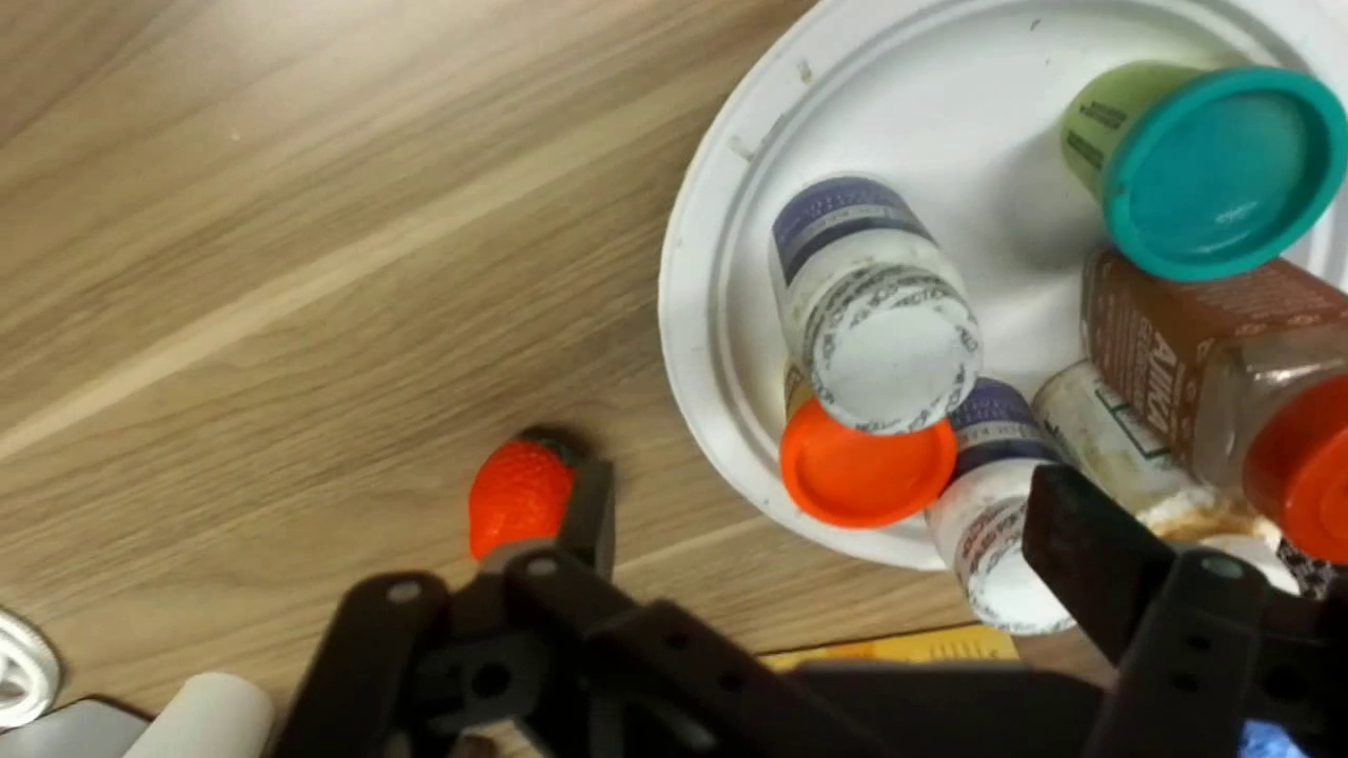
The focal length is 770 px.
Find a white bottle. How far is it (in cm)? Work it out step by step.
Position in the image: (872, 308)
Endpoints: (791, 355), (946, 257)
Size in the image = sqrt((946 - 791)^2 + (355 - 257)^2) = 183 px
Physical size ≈ 4.3 cm
Depth = focal length * physical size / size in the image = 770 * 4.3 / 183 = 18.1 cm
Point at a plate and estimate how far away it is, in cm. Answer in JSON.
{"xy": [910, 93], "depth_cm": 22.3}
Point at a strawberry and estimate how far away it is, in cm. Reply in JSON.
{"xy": [521, 485], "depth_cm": 26.2}
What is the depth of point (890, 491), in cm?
23.1
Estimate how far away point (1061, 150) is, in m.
0.231
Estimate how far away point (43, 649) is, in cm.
36.0
